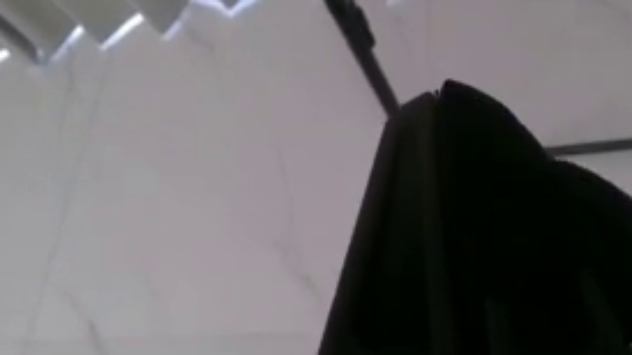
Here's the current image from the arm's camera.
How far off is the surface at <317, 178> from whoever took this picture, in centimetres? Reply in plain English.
The surface at <317, 178> has a depth from the camera of 146.7 centimetres.
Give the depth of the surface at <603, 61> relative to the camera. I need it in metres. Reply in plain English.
Relative to the camera, the surface at <603, 61> sits at a depth of 1.366 metres.
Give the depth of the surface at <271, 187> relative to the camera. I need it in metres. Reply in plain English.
The estimated depth of the surface at <271, 187> from the camera is 1.497 metres.
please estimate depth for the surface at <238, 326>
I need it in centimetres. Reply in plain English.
The distance between the lens and the surface at <238, 326> is 139.0 centimetres.
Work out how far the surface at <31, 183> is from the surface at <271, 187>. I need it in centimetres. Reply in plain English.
The segment joining the surface at <31, 183> and the surface at <271, 187> has a length of 58.1 centimetres.
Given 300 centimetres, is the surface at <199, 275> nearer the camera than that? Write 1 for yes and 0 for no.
1
